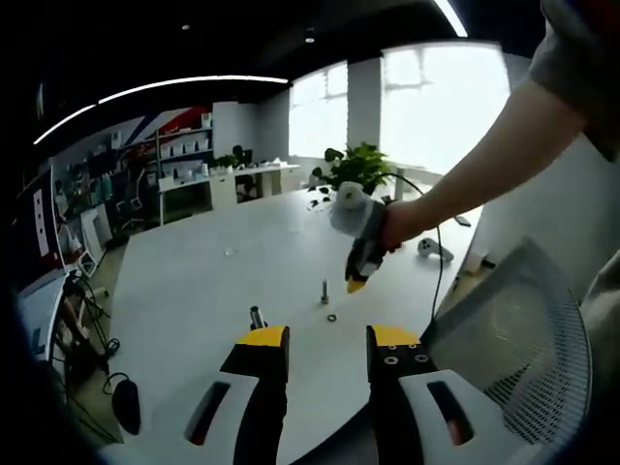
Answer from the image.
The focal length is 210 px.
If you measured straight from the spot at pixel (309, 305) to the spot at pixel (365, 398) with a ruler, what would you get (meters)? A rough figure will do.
0.2
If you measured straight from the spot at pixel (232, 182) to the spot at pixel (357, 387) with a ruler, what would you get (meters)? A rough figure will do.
3.1
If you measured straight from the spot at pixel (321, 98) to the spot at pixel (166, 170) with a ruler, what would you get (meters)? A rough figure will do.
4.1
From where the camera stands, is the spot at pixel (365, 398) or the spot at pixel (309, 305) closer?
spot at pixel (365, 398)
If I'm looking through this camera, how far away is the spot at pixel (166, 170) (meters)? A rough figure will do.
3.9
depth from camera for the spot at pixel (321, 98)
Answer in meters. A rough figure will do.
3.3
